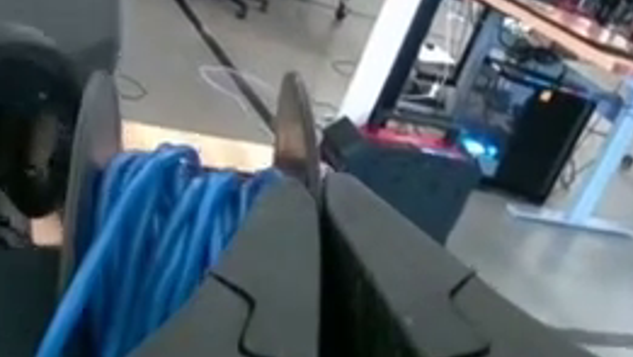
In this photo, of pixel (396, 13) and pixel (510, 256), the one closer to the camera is pixel (396, 13).
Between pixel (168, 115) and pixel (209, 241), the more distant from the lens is pixel (168, 115).
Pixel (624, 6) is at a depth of 11.9ft.
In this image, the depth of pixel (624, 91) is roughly 10.8ft.
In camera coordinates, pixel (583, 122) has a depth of 11.2ft.
